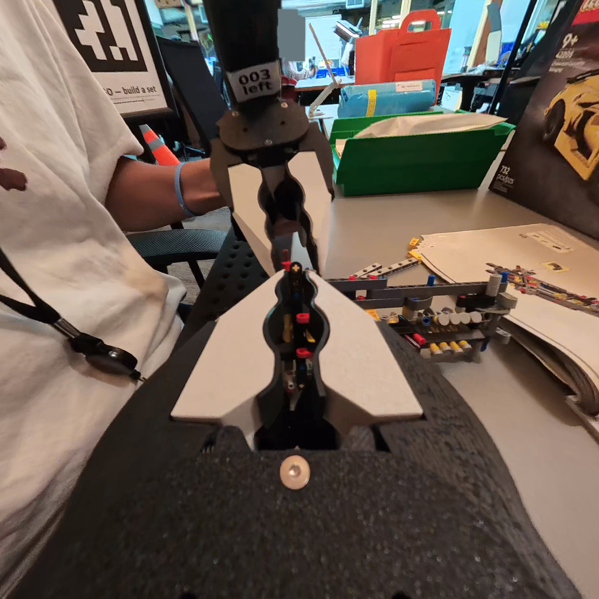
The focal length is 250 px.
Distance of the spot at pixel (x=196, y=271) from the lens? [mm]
Measured from the camera, the spot at pixel (x=196, y=271) is 747 millimeters away.
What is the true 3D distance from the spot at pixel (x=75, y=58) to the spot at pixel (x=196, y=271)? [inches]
The spot at pixel (x=75, y=58) and the spot at pixel (x=196, y=271) sit about 20.7 inches from each other.
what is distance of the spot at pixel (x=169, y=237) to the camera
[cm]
From the lens, the spot at pixel (x=169, y=237) is about 45.2 centimeters away.
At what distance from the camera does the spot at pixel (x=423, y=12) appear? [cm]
The camera is separated from the spot at pixel (x=423, y=12) by 98.8 centimeters.
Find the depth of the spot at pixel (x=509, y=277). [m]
The spot at pixel (x=509, y=277) sits 0.293 meters from the camera.
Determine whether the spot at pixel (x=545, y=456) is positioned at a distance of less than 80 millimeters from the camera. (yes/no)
No
